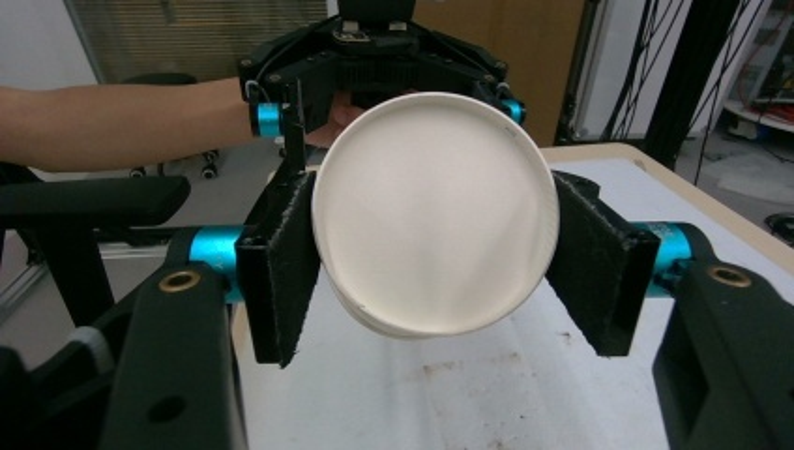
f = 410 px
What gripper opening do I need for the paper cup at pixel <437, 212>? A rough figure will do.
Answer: 0.05 m
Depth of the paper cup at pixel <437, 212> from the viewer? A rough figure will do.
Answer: 0.10 m
